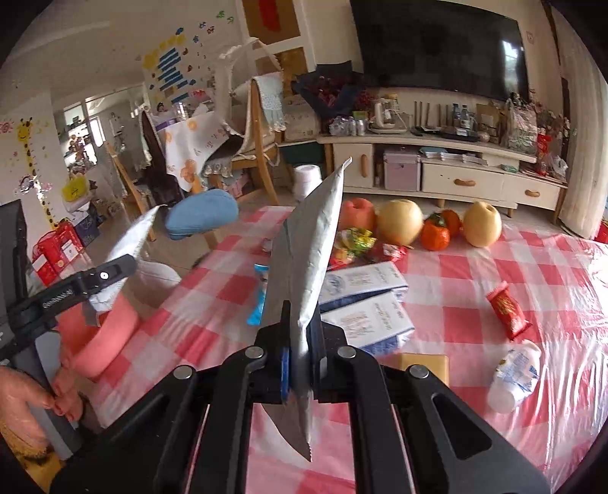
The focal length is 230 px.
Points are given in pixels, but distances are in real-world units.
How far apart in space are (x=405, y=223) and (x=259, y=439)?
1.160 feet

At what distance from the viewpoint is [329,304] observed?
263 millimetres

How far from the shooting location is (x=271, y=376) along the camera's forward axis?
70 millimetres

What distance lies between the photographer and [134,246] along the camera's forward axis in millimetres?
168

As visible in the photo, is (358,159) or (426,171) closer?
(426,171)

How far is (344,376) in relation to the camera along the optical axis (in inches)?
2.75

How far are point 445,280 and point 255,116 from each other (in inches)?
50.41

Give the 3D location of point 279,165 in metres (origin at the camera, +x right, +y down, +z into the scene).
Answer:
(-0.154, -0.627, 1.681)

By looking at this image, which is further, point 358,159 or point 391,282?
point 358,159

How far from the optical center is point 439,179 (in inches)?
45.78

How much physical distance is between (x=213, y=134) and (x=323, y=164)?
2.458 ft

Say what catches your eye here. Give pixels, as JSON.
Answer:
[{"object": "red snack wrapper", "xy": [507, 312]}, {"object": "small white bottle", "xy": [513, 376]}]

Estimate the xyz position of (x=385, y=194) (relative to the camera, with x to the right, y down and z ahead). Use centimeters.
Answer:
(56.8, -35.5, 145.3)

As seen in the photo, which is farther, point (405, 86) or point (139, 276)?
point (405, 86)

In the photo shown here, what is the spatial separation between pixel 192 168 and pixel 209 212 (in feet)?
2.33

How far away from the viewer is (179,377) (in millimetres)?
61

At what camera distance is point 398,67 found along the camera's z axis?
105.3 centimetres

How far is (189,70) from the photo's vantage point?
157.3cm
